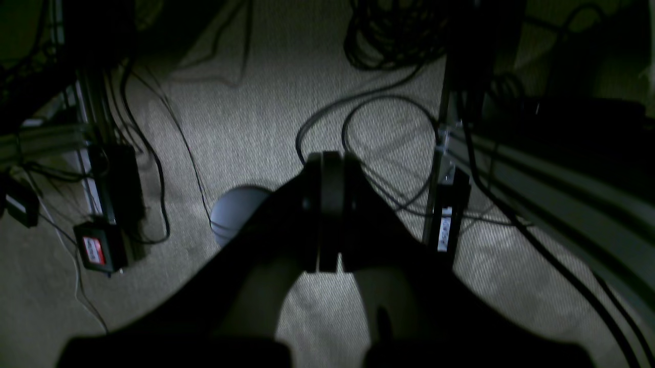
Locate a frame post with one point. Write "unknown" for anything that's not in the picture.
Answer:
(435, 192)
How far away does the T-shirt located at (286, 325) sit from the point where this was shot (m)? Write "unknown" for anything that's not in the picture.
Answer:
unknown
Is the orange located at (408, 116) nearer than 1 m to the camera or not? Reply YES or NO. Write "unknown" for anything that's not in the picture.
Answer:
unknown
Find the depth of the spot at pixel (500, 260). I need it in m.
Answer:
0.902
